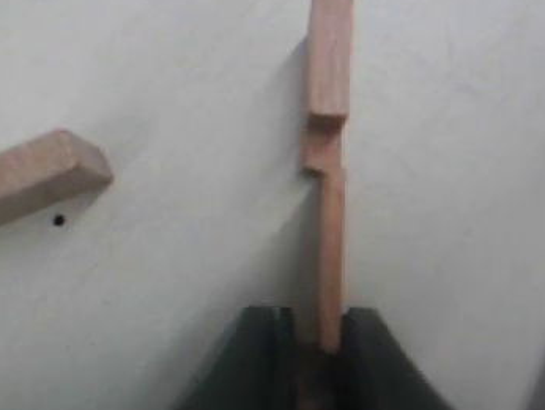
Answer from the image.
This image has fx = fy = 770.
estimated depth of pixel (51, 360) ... 13 cm
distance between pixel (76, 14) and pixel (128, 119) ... 2 cm
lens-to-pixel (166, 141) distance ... 13 cm
